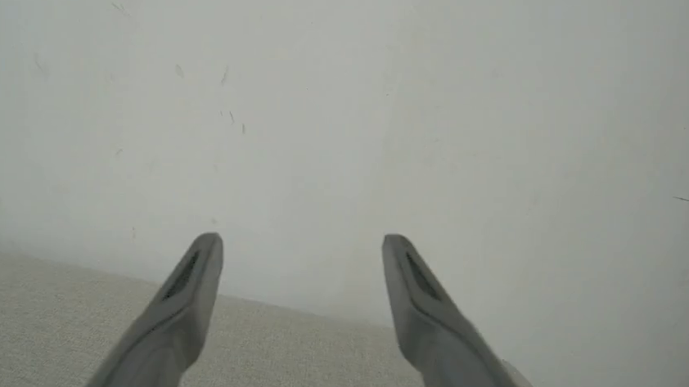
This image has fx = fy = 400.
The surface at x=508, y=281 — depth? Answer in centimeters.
Estimated at 63.3 centimeters.
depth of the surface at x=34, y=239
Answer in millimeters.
Somewhere near 612 millimeters.
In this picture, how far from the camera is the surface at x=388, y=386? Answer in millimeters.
393 millimeters or so.
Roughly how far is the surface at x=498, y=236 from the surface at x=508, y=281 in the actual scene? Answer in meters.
Roughly 0.076 meters.
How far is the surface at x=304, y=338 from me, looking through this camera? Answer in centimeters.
Roughly 43.7 centimeters from the viewpoint.
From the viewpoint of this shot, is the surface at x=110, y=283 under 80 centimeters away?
Yes.
